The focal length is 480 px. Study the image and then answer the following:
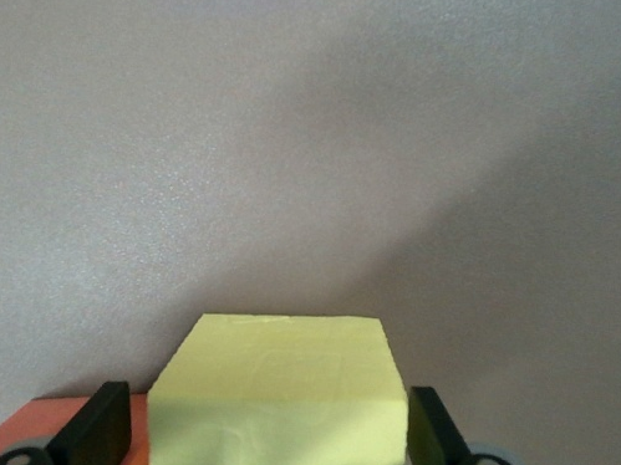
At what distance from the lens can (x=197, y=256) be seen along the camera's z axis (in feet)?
0.56

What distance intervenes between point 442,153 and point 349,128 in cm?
3.2

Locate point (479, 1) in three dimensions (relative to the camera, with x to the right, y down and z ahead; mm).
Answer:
(54, -74, 154)

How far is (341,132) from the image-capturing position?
6.38 inches

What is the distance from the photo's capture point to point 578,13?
6.04 inches

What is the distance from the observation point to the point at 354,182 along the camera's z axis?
165mm

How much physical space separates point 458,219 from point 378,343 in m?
0.05

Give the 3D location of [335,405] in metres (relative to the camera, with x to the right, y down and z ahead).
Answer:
(0.006, 0.042, 0.116)

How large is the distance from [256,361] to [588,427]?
0.13 meters

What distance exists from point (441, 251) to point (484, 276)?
0.02 meters

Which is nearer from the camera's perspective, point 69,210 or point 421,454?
point 421,454

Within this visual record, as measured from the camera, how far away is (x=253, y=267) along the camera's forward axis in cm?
17.1

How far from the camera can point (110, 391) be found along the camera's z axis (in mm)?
142

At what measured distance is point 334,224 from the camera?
0.17m

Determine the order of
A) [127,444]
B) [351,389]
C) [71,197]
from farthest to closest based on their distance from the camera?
[71,197] > [127,444] > [351,389]

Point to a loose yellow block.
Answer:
(276, 424)

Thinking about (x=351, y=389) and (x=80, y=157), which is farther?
(x=80, y=157)

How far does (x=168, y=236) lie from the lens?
0.17 metres
